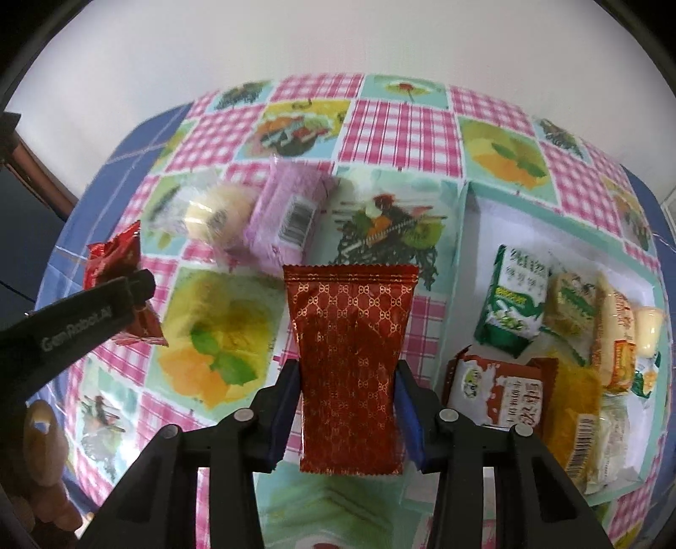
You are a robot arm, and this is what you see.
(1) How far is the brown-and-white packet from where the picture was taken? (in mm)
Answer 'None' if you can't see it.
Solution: 124
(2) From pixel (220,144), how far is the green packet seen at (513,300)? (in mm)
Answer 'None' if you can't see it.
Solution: 349
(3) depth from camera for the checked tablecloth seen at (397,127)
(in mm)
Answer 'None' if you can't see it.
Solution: 236
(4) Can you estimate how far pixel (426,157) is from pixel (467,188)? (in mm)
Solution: 69
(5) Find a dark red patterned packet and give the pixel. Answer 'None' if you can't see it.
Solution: (351,363)
